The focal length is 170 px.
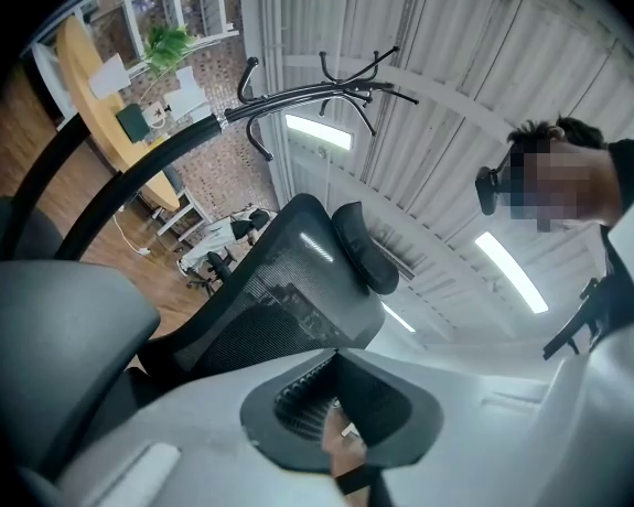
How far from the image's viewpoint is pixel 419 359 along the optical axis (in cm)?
344.4

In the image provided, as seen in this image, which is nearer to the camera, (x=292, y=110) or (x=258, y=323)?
(x=258, y=323)

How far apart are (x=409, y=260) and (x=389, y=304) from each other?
1.27 m

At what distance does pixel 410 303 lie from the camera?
10.632 ft

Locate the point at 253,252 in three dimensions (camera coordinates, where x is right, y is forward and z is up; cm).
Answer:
(-13.0, 33.0, 0.2)

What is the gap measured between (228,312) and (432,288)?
3471 millimetres

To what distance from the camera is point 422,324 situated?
3251 mm

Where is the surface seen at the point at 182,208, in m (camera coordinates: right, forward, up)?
(-2.128, 2.251, 0.721)

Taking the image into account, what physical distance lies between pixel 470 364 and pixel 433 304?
145.1 centimetres

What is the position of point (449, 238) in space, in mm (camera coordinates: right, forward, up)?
(1847, 1933, 233)

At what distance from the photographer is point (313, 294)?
0.40m

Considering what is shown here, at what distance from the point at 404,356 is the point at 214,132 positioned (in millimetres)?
5053

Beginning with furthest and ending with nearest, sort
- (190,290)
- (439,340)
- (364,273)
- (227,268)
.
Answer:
(439,340) → (227,268) → (190,290) → (364,273)

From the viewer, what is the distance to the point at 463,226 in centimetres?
165.9

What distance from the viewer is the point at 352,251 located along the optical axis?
501 mm

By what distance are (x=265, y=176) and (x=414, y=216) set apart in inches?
118.48

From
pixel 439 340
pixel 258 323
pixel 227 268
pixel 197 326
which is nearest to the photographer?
pixel 197 326

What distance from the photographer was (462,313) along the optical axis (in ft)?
7.93

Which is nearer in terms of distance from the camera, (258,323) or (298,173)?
(258,323)

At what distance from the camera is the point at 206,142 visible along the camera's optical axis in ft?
6.89

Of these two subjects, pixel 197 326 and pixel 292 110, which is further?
pixel 292 110

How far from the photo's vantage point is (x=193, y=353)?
0.23 metres

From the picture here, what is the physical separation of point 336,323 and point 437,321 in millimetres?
3815
